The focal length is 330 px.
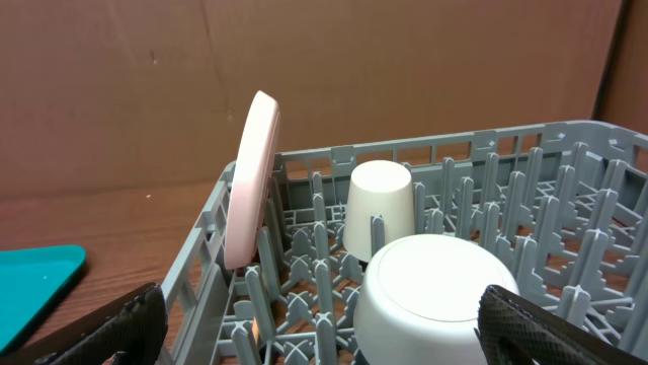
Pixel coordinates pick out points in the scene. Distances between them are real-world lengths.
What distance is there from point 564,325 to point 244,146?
0.769 ft

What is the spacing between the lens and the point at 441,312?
190 millimetres

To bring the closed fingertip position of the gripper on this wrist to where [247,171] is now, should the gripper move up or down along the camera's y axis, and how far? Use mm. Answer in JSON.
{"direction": "up", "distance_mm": 42}

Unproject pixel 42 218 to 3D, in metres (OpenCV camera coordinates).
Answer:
(-0.490, 0.066, 0.570)

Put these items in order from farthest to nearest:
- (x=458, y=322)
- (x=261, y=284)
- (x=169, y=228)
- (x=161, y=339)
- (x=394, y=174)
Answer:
1. (x=169, y=228)
2. (x=394, y=174)
3. (x=261, y=284)
4. (x=458, y=322)
5. (x=161, y=339)

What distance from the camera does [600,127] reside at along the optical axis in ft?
1.313

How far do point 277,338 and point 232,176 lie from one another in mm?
205

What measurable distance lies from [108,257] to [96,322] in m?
0.452

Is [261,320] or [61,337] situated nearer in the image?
[61,337]

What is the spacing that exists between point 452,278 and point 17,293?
1.601 ft

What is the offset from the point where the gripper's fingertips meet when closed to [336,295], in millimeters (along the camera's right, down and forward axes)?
(16, 79, 231)

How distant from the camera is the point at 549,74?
1.871ft

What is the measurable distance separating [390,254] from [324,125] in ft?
1.286

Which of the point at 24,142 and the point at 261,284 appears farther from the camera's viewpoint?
the point at 24,142

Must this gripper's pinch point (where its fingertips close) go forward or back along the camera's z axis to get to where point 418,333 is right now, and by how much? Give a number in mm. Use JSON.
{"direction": "forward", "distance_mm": 92}

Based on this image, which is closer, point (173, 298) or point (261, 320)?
point (173, 298)

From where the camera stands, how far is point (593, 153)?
1.350 feet

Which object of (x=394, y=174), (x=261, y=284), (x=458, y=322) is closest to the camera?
(x=458, y=322)

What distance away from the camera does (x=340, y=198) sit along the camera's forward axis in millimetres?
460

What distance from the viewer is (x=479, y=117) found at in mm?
598

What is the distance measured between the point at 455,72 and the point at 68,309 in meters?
0.642

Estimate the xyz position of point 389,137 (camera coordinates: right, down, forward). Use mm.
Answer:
(126, -81, 610)

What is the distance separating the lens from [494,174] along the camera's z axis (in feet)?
1.273

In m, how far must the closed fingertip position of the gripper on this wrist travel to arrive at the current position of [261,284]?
0.169

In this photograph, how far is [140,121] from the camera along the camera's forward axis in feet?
1.929

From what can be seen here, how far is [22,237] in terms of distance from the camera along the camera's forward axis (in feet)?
1.700

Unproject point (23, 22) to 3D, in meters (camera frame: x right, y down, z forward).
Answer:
(-0.473, -0.252, 0.520)
